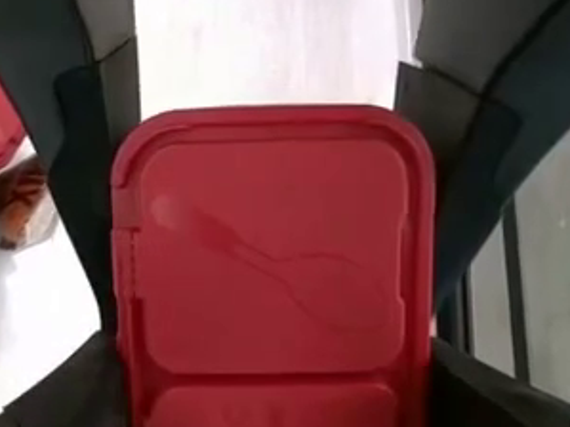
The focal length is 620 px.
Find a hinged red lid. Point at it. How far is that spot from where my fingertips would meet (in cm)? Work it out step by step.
Where the fingertips would meet: at (271, 363), depth ≈ 10.9 cm
Hinged red lid: at (275, 290), depth ≈ 8.9 cm
Ahead = object depth - fingertip depth = 8.9 - 10.9 = -2.0 cm
Right of the fingertips ≈ -0.1 cm
Down from the fingertips ≈ -1.4 cm
Straight-line distance = √(ahead² + right² + down²) = √((-2.0)² + (-0.1)² + (-1.4)²) = 2.4 cm
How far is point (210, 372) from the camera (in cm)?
9.1
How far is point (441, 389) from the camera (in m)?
0.089
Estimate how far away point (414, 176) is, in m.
0.087
